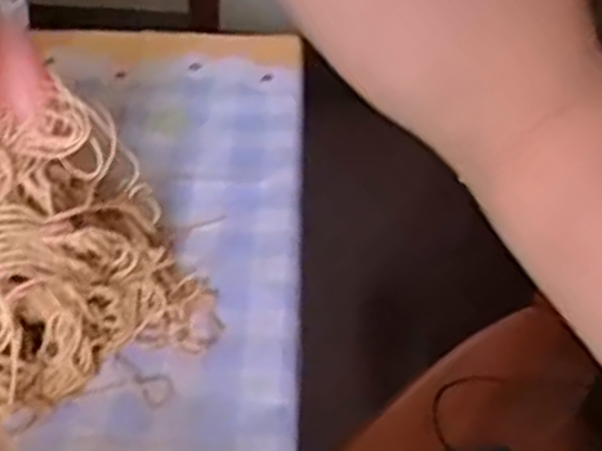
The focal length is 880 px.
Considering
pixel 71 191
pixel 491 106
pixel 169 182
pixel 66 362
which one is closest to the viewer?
pixel 491 106

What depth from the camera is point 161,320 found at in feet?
1.488

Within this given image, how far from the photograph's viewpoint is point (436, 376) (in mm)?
773

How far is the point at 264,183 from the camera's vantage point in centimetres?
55.4

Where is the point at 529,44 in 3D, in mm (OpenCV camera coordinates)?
(55, -44, 229)

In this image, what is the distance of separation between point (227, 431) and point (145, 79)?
32.4cm

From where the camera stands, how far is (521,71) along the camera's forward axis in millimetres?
232

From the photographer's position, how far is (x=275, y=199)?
21.35 inches

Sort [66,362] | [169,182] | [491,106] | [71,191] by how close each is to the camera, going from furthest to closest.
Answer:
[169,182] → [71,191] → [66,362] → [491,106]

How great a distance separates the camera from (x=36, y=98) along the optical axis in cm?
43.6

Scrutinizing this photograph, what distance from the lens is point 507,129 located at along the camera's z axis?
239mm

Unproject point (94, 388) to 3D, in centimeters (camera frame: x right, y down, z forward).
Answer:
(-10.2, 8.1, 42.5)

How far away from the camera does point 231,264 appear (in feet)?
1.648

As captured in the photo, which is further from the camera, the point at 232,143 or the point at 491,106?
the point at 232,143

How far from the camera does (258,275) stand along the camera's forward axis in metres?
0.496

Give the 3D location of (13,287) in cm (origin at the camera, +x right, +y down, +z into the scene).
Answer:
(-13.1, 2.8, 39.2)

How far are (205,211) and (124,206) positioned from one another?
2.89 inches

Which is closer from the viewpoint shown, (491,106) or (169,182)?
(491,106)

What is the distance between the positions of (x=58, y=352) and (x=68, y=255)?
0.154ft

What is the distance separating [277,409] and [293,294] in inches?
3.15

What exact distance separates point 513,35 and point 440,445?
585 mm

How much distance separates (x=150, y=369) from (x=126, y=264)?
0.185ft

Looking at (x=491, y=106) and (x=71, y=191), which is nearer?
(x=491, y=106)
